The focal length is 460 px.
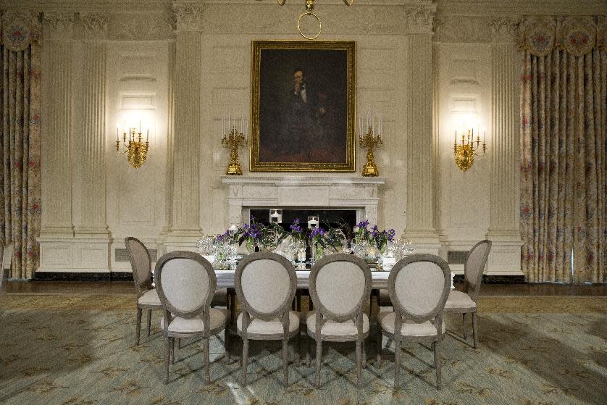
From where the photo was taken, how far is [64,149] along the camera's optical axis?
6883 mm

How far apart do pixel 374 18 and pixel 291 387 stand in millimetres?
5610

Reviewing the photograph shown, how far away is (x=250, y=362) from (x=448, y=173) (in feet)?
15.3

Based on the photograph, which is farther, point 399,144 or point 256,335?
point 399,144

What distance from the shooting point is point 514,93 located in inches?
275

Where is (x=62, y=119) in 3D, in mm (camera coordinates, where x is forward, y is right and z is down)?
(6887, -3609, -1248)

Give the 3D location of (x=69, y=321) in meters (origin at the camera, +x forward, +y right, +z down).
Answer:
(4.54, -2.31, 1.17)

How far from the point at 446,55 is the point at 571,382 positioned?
17.0ft

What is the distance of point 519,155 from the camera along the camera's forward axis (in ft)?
22.9

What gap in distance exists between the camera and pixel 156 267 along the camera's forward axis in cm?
310

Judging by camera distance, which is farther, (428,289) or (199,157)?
(199,157)

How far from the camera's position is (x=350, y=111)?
6828mm

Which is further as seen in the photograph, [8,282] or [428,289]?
[8,282]

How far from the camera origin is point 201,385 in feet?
10.1

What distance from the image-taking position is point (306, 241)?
13.6 feet

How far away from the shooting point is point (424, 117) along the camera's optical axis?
6.81m

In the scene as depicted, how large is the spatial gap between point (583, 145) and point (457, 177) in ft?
6.28

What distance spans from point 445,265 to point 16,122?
664 centimetres

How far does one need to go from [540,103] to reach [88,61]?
269 inches

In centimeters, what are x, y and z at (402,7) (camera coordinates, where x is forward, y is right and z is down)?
(685, 147, -290)

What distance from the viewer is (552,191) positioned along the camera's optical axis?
6914 millimetres
